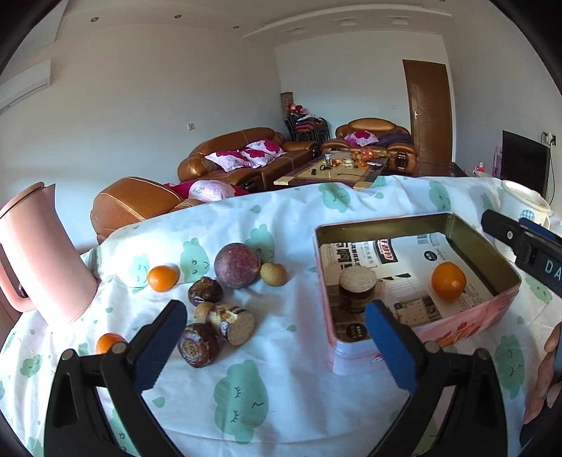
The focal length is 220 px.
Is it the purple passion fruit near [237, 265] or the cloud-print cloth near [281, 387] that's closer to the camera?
the cloud-print cloth

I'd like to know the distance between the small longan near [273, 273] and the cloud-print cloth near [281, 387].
12 cm

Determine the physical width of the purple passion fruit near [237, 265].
5 cm

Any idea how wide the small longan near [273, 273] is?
3 cm

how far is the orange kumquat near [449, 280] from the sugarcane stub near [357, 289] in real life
10 cm

